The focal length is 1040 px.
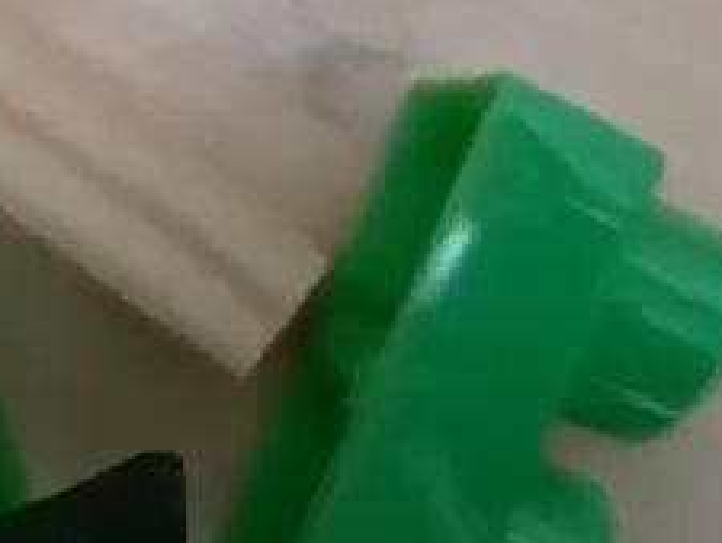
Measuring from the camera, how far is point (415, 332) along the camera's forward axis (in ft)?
0.330

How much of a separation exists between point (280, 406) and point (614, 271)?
0.139 feet

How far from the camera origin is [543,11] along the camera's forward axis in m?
0.129

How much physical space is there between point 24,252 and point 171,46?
3.0 cm

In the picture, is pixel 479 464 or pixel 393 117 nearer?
pixel 479 464

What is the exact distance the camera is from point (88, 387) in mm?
128

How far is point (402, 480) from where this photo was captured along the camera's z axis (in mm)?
102

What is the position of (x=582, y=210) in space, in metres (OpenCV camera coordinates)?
(0.022, -0.006, 0.102)

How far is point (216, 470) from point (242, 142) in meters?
0.041

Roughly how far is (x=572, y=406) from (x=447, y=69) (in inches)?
1.75

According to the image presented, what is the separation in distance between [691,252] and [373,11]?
0.156ft

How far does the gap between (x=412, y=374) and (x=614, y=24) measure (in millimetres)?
57

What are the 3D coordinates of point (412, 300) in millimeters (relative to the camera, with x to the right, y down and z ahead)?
(5, 3, 101)

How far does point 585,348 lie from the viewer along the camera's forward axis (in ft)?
0.350

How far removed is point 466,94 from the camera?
108 millimetres

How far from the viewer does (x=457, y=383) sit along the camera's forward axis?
10.2 centimetres

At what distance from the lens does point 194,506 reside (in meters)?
0.131

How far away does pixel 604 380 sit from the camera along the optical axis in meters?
0.111

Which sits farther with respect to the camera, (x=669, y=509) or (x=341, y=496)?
(x=669, y=509)

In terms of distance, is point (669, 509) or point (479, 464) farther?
point (669, 509)

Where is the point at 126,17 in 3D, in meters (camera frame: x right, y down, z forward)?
(-0.027, -0.029, 0.124)
